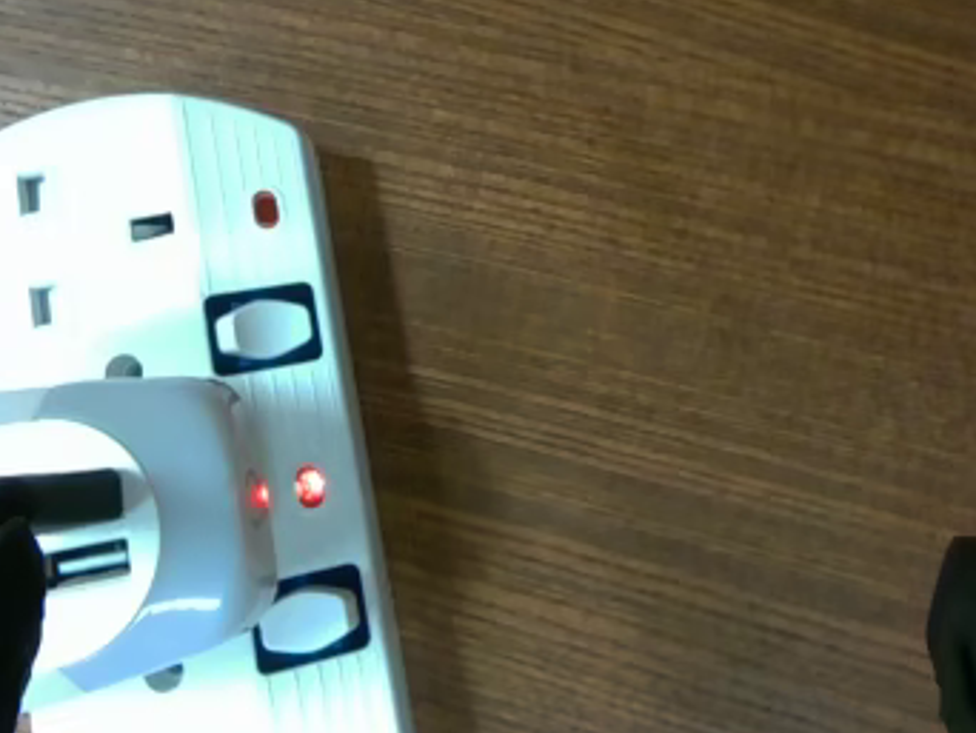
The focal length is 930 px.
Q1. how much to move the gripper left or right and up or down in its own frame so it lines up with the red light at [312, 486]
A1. left: 3.3 centimeters and down: 4.3 centimeters

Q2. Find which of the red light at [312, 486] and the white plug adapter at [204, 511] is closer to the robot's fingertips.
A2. white plug adapter

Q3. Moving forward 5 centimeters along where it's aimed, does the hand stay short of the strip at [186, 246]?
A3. yes

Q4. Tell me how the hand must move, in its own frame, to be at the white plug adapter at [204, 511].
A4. left: 4.4 centimeters, down: 2.6 centimeters and forward: 4.0 centimeters

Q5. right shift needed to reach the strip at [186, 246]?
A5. no

